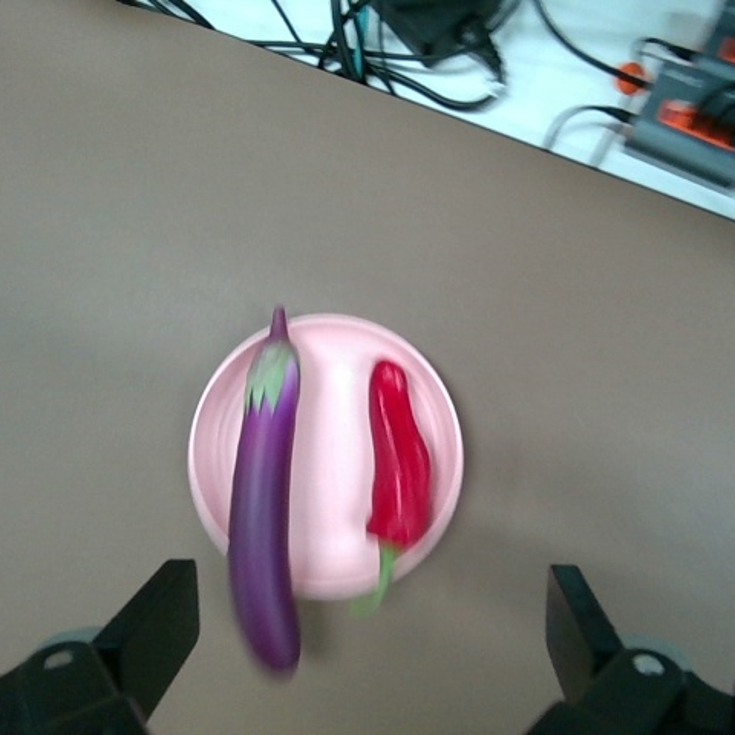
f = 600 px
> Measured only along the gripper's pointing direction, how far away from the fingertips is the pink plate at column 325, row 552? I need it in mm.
roughly 267 mm
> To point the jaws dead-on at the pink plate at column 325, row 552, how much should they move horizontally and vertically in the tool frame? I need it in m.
left: 0.053 m / down: 0.093 m
